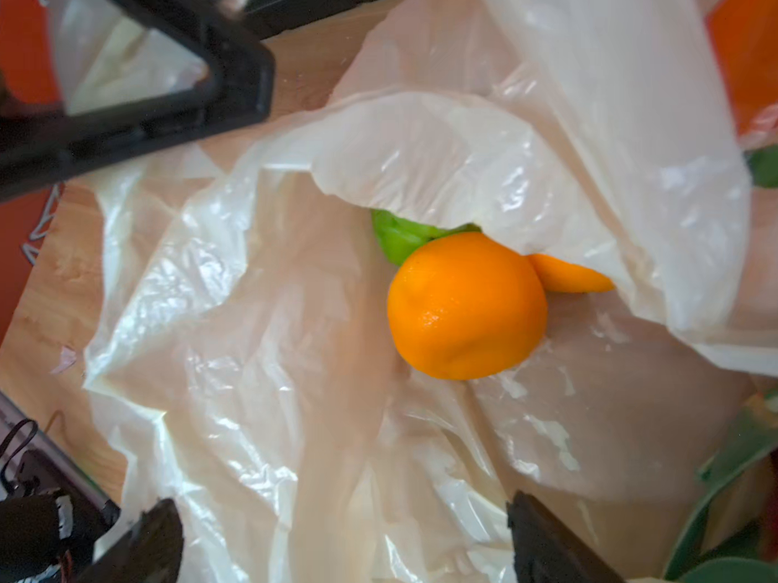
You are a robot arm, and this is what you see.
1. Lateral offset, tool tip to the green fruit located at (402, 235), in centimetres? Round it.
Right by 3 centimetres
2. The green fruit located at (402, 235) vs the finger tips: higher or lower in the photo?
Higher
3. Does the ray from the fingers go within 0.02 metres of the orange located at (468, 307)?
No
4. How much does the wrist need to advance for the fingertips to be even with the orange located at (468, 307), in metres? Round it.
0.08 metres
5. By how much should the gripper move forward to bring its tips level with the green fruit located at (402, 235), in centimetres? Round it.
14 centimetres
